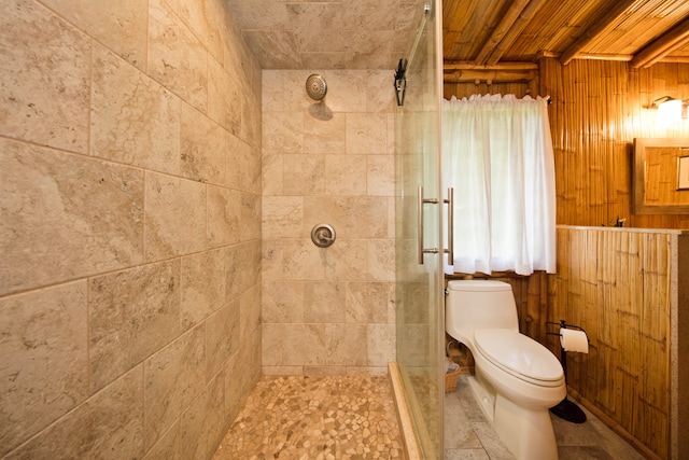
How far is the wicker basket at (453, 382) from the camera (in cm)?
176.1
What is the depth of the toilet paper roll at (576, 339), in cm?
156.4
